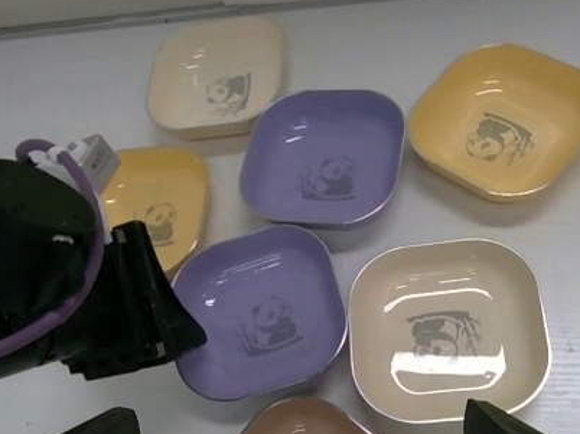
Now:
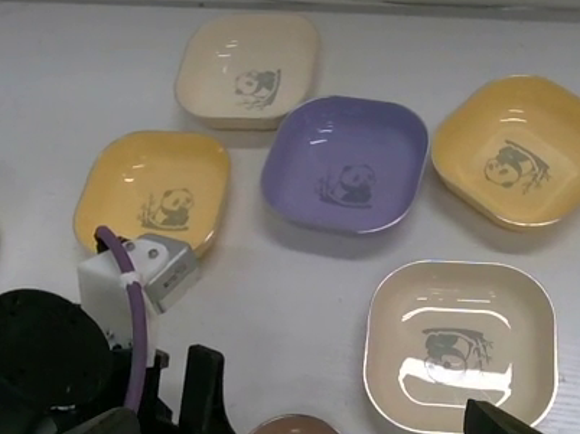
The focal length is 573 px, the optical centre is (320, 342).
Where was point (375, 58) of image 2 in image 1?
[343, 49]
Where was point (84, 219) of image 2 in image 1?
hidden
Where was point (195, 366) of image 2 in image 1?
moved
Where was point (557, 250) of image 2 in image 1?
[549, 217]
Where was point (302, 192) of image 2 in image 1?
[282, 191]
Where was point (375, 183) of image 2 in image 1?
[356, 173]
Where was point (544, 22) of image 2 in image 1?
out of view
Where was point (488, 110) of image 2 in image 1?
[462, 84]
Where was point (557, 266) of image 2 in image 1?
[551, 233]
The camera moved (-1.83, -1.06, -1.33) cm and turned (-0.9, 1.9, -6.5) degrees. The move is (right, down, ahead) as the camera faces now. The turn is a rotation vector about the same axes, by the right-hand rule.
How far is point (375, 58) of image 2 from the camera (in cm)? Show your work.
Same point in image 1: (343, 49)
Lens distortion: small
Without the rotation = (343, 49) rotated by (0.9, -1.9, 6.5) degrees = (358, 42)
Disparity in x = 358 - 375 = -17 px
Pixels from centre = 358 - 320 = 38 px
Depth = (focal length * move right - pixels from centre * move ahead) / disparity = (573 * (-1.83) - 38 * (-1.33)) / (-17) = (-1048.59 - (-50.54)) / (-17) = -998.05 / (-17) = 58.7 cm
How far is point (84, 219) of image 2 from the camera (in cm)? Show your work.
Same point in image 1: hidden, so can't triangulate
Depth by eye ~ 53.5 cm
